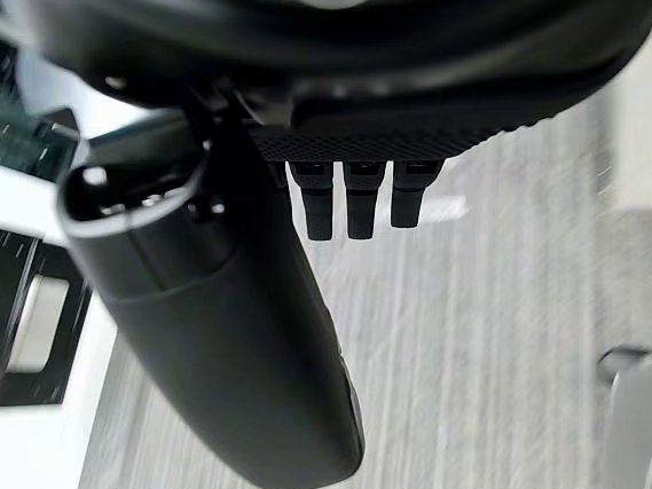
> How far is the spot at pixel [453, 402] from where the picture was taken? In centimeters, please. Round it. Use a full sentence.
The spot at pixel [453, 402] has a depth from the camera of 61 cm.
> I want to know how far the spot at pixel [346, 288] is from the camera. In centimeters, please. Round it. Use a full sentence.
From the viewpoint of this photo, the spot at pixel [346, 288] is 82 cm away.
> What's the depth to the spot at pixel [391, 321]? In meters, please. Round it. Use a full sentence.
The camera is separated from the spot at pixel [391, 321] by 0.73 m.
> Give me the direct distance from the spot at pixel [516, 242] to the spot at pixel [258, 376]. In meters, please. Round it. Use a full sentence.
The distance of the spot at pixel [516, 242] from the spot at pixel [258, 376] is about 0.67 m.
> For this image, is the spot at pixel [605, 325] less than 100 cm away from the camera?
Yes
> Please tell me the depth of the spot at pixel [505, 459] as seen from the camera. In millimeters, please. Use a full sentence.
In this image, the depth of the spot at pixel [505, 459] is roughly 539 mm.
